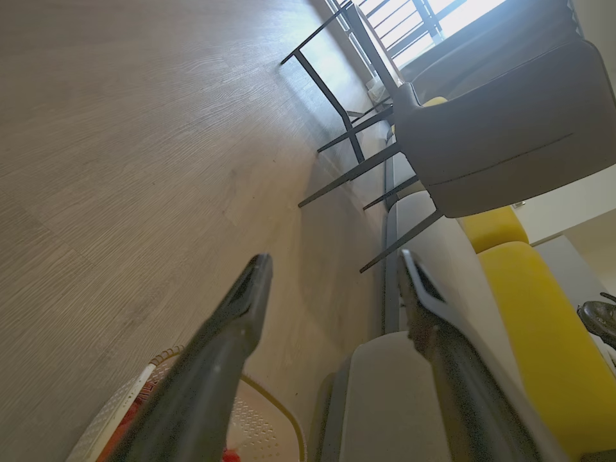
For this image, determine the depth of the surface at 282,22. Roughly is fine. Approx. 2.00 m
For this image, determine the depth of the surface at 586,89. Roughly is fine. Approx. 0.70 m
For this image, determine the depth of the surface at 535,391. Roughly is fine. Approx. 1.20 m
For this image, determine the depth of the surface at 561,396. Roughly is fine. Approx. 1.15 m
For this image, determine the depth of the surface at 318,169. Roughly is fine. Approx. 1.40 m
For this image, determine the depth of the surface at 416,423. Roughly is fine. Approx. 0.56 m
